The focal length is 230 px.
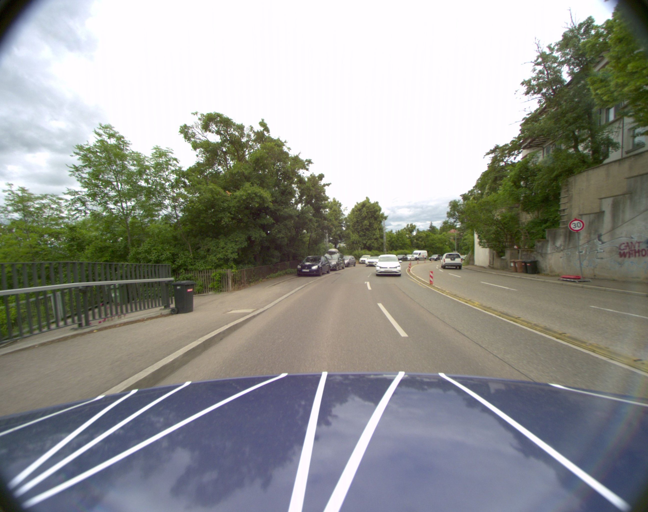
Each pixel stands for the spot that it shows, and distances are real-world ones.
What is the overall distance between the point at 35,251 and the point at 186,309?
807 cm

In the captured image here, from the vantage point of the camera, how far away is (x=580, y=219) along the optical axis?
11.7 meters

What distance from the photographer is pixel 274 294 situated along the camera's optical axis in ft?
32.7

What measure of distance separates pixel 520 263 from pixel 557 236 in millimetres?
3470

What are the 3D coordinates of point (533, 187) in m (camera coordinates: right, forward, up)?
(16.62, 18.14, 5.67)

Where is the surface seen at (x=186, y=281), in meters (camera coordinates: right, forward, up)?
(-6.25, 10.27, -1.03)

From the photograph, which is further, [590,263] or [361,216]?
[361,216]

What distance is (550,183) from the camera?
15.3 metres

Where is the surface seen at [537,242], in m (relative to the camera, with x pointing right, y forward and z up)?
(13.89, 14.90, 1.04)

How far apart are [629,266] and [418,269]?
16601 mm

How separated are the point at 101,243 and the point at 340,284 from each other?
11419 mm

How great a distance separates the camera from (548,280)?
497 inches

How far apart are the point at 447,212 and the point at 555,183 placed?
834 centimetres

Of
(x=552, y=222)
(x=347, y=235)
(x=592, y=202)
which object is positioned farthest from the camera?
(x=347, y=235)

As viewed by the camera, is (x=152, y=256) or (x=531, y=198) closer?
(x=152, y=256)

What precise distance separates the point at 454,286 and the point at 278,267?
10.6 metres

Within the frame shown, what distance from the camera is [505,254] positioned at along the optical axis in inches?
786

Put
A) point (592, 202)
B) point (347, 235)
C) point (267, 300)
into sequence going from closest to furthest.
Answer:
point (267, 300) → point (592, 202) → point (347, 235)

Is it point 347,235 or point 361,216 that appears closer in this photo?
point 347,235

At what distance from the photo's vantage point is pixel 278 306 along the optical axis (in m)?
7.62

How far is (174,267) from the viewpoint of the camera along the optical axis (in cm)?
1008

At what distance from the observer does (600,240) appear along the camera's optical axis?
10.8 meters

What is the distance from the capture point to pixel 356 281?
14532 millimetres
